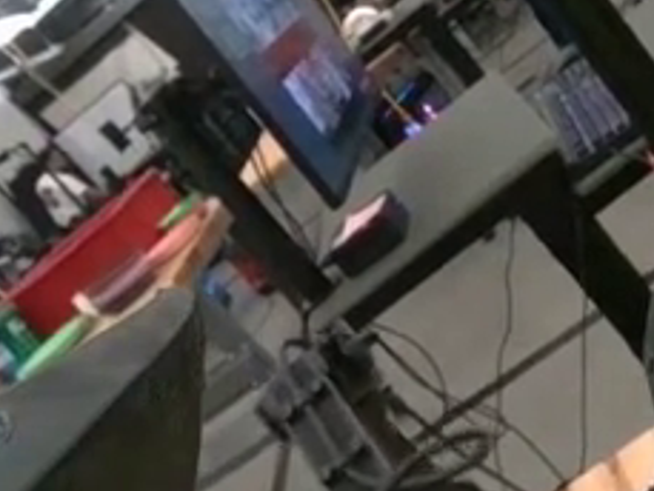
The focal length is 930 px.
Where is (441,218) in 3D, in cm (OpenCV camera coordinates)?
(17.1, -4.2, 137.7)

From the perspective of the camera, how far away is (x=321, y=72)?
158.5cm

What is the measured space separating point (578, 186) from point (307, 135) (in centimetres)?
40.3

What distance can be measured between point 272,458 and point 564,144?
8.977 feet

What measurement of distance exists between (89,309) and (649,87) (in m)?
2.284

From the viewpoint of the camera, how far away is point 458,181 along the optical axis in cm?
145.2

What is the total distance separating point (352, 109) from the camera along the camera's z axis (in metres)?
1.616

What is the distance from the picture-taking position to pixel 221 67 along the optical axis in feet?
3.991

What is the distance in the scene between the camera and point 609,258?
4.625ft

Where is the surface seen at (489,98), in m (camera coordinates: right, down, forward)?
(0.304, -0.275, 1.704)

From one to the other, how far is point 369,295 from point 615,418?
4.433 ft

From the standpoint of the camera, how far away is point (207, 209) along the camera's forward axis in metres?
2.985

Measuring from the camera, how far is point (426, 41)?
3.796 metres

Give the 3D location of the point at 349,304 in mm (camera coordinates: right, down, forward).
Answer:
(35, 83, 1370)

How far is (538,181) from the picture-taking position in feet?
4.417

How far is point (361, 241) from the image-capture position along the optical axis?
1412 mm
